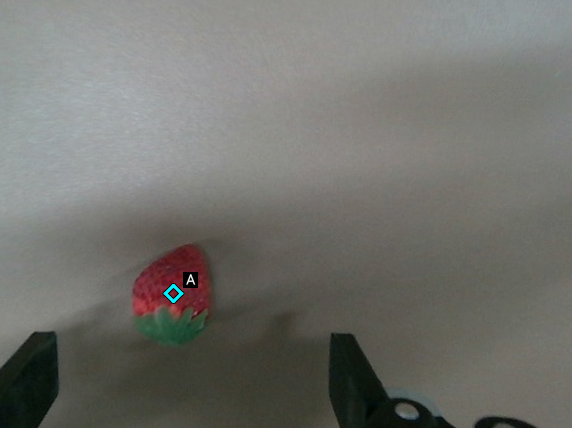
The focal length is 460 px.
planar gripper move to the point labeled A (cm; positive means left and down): [0.8, -1.6]
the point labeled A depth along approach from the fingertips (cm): 0.6
